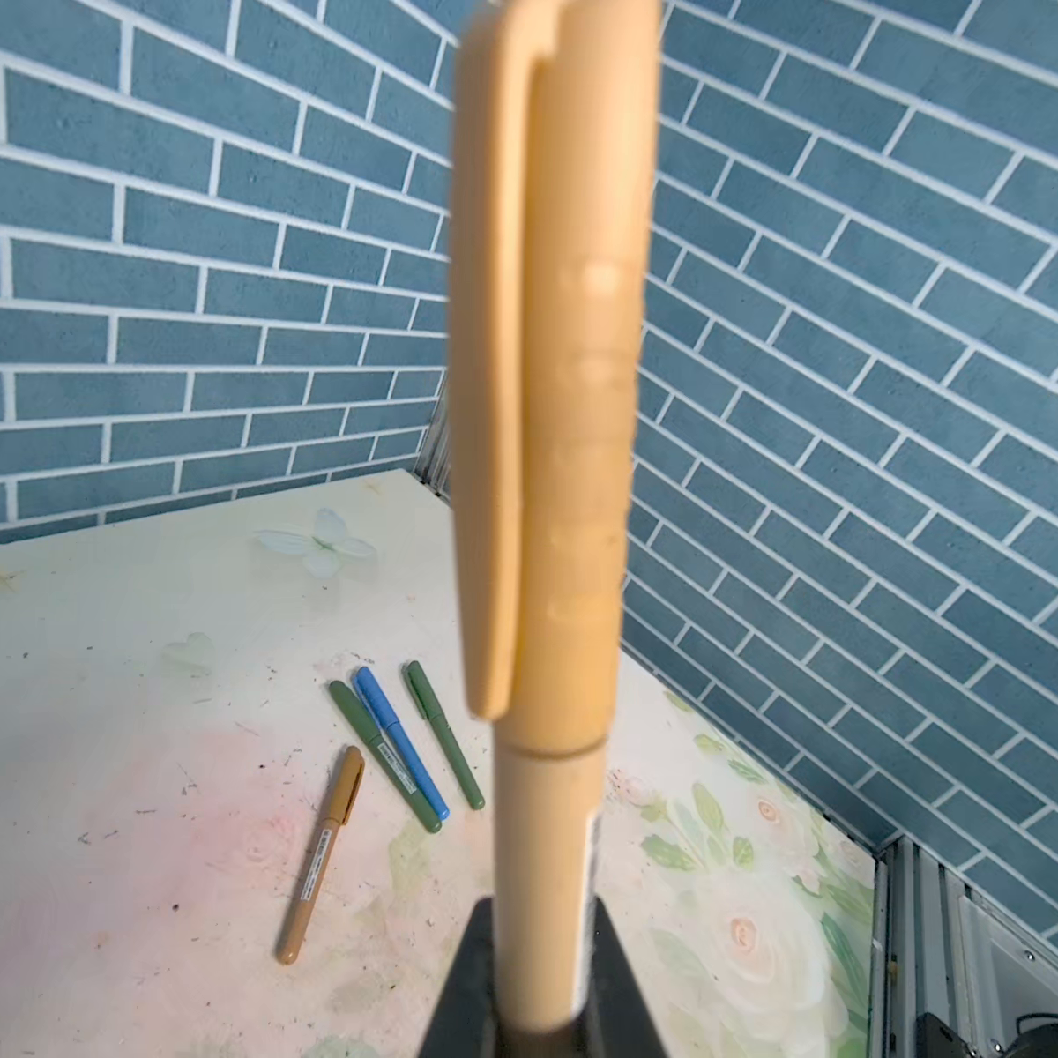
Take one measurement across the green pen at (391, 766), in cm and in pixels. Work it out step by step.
Real size ~ 13.7 cm
Endpoints: (335, 681), (434, 832)
Size in the image = sqrt((434 - 335)**2 + (832 - 681)**2) = 181 px
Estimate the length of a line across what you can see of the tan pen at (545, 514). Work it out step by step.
Real size ~ 1.6 cm
Endpoints: (454, 510), (625, 518)
Size in the image = sqrt((625 - 454)**2 + (518 - 510)**2) = 171 px
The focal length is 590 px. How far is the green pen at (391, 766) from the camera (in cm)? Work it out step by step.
Distance = focal length * real size / size in the image = 590 * 13.7 / 181 = 44.7 cm
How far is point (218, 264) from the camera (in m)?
0.458
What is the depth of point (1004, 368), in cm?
51.6
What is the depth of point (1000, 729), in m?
0.594
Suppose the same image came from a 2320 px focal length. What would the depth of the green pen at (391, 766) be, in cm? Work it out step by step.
Distance = focal length * real size / size in the image = 2320 * 13.7 / 181 = 175.6 cm
